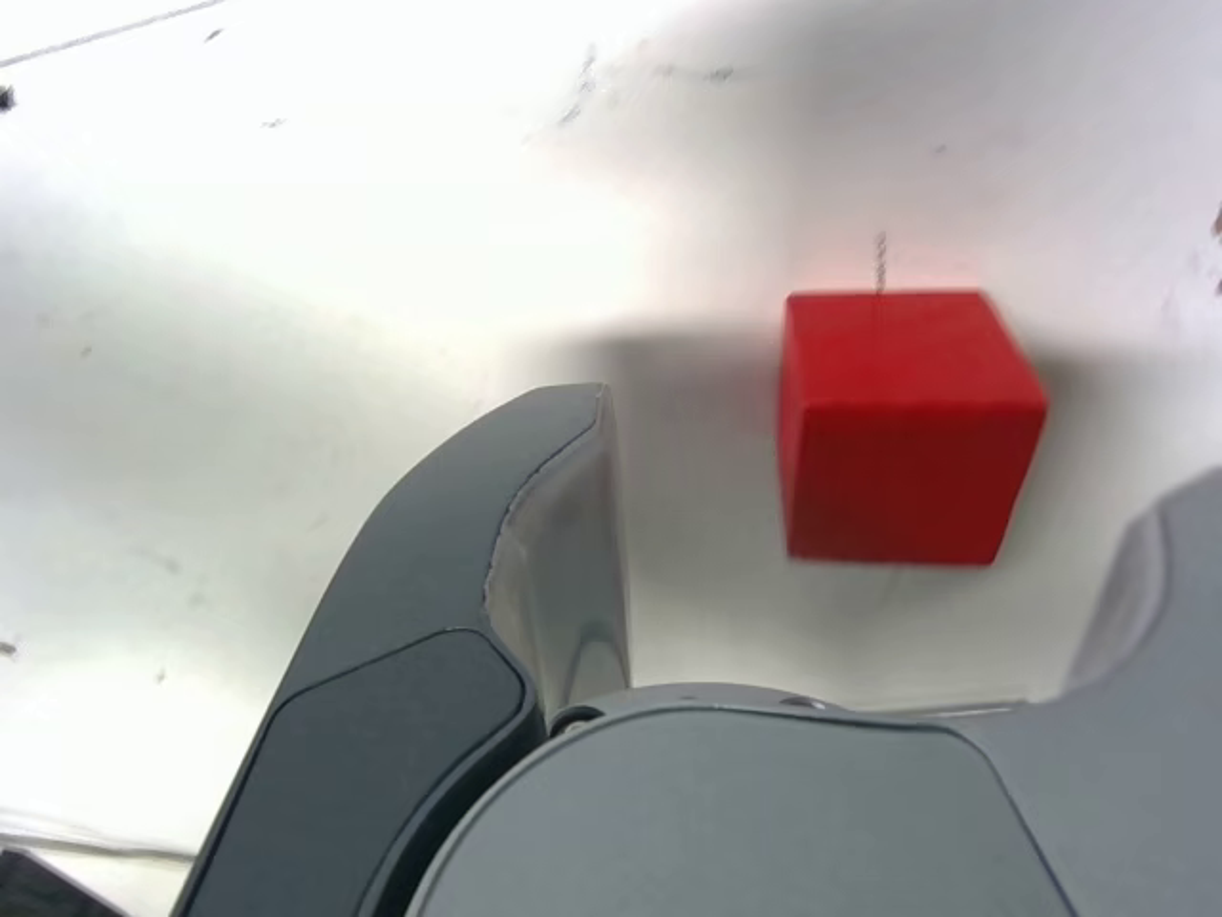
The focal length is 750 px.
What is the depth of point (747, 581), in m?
0.21
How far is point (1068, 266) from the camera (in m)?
0.14
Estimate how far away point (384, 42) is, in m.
0.13
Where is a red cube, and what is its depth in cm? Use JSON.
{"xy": [913, 405], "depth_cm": 12.0}
